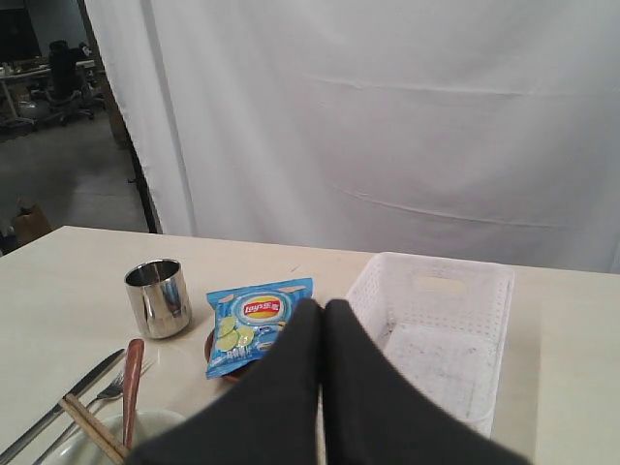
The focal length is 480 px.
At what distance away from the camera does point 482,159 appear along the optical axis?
3.354 ft

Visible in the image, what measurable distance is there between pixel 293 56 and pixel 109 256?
576mm

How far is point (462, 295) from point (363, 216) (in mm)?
693

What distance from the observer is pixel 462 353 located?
503 mm

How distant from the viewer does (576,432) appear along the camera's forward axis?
402 mm

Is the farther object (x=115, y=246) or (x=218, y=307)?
(x=115, y=246)

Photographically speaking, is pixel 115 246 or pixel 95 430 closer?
pixel 95 430

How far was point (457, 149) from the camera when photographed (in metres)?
1.03

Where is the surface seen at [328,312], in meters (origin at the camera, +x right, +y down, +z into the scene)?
(0.004, 0.022, 0.106)

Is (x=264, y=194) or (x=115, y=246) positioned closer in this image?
(x=115, y=246)

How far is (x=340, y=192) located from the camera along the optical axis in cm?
119.1

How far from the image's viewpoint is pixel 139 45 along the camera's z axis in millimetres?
1157

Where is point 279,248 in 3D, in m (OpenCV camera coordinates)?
(-0.049, 0.057, 0.785)

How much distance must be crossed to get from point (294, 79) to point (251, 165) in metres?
0.26

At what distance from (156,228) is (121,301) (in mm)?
823

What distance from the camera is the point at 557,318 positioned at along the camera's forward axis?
21.37 inches

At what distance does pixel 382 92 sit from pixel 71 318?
28.85 inches

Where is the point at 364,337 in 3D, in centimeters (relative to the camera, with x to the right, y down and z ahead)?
(1.1, 2.5, 9.5)

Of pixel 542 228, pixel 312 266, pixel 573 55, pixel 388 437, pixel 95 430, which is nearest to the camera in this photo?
pixel 388 437

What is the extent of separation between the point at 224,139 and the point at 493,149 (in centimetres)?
64.9

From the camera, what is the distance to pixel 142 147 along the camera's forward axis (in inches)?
51.36

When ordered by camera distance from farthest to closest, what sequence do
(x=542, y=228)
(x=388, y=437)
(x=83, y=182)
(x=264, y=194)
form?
(x=83, y=182) > (x=264, y=194) > (x=542, y=228) > (x=388, y=437)

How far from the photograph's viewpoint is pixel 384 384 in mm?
77
